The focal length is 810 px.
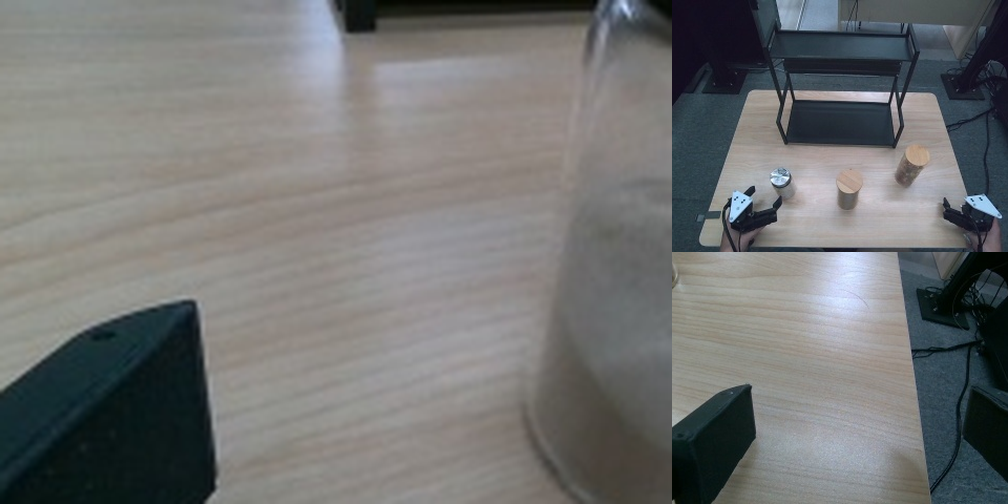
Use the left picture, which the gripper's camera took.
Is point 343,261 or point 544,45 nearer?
point 343,261

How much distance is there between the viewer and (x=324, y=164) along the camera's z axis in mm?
217

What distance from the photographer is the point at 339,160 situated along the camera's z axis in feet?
0.715

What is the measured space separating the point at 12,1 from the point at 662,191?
0.815ft

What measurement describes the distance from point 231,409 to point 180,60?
13.5 cm

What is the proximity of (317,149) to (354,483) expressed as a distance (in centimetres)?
10.4

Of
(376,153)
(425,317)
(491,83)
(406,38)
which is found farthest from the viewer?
(406,38)

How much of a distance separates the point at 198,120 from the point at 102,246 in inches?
2.12

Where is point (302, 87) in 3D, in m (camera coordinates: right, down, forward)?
(-0.009, -0.049, 0.247)

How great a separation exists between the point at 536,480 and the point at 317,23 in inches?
7.22

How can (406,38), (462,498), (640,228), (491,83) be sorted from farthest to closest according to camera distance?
(406,38), (491,83), (462,498), (640,228)

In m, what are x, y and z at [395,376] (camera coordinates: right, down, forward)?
(0.012, 0.025, 0.162)

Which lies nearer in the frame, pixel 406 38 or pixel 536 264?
pixel 536 264

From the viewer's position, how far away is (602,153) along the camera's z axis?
108mm

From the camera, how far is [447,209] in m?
0.202

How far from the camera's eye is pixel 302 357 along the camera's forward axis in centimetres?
16.8

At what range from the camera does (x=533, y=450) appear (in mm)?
147

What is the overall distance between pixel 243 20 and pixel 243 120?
0.061m

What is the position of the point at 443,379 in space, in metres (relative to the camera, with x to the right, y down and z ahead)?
(0.022, 0.026, 0.161)

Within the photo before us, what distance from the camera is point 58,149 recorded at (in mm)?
225

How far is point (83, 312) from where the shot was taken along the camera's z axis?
18.0cm

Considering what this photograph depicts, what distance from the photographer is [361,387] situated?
161mm

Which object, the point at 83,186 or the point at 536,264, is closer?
the point at 536,264
